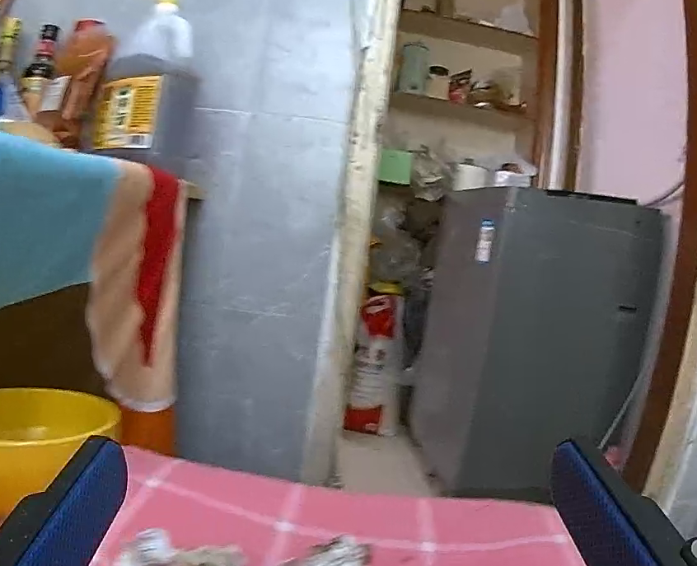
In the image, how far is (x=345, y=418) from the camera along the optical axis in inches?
66.61

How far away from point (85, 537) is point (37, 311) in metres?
0.337

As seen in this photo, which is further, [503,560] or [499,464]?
[499,464]

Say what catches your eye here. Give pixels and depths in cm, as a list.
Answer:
- counter bottles (142,87): 54.5 cm
- pink checked cloth (496,524): 36.1 cm

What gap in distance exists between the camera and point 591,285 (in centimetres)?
115.7

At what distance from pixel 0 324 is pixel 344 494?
12.01 inches

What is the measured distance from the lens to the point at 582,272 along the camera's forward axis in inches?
45.31

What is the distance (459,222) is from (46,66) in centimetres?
111.2

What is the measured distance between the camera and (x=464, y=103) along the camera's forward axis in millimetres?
1973

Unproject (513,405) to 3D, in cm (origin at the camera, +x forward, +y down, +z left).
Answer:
(117.5, 30.0, -40.8)

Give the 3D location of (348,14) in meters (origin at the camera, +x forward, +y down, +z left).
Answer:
(0.704, -0.415, -0.002)

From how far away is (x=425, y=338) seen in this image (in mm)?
1597

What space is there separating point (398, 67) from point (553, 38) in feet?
2.294

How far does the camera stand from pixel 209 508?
337mm

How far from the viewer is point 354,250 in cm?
75.7

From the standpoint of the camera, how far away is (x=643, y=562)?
0.061m

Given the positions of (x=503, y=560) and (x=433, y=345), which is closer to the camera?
(x=503, y=560)

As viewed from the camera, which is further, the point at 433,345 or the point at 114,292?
the point at 433,345
